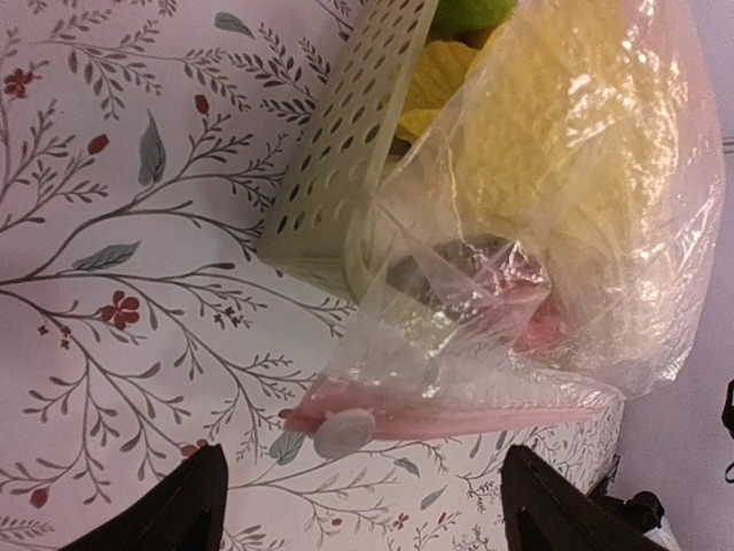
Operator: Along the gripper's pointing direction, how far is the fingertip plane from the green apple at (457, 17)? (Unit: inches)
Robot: Roughly 8.0 in.
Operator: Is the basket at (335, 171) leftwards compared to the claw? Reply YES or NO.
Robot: YES.
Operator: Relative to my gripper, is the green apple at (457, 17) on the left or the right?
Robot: Right.
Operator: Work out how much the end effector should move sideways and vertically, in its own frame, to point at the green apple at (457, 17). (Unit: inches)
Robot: 2.4 in to the right, 5.7 in up.
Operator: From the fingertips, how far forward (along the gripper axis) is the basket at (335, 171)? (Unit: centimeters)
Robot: Roughly 7.7 cm.
